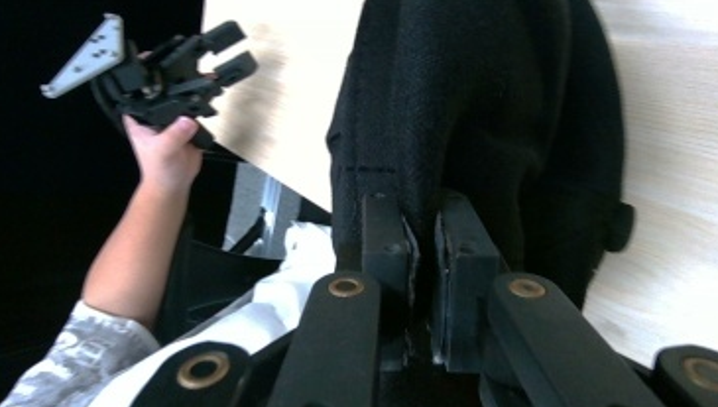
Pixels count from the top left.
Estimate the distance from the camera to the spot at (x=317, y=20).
The spot at (x=317, y=20) lies at roughly 17 inches from the camera.
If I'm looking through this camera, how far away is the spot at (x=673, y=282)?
Relative to the camera, the spot at (x=673, y=282) sits at a depth of 9 inches.
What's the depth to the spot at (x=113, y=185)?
The range from the camera to the spot at (x=113, y=185) is 51 inches.
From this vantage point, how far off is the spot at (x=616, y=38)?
In camera coordinates, the spot at (x=616, y=38) has a depth of 9 inches.
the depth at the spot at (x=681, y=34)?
From the look of it, the spot at (x=681, y=34) is 8 inches from the camera.
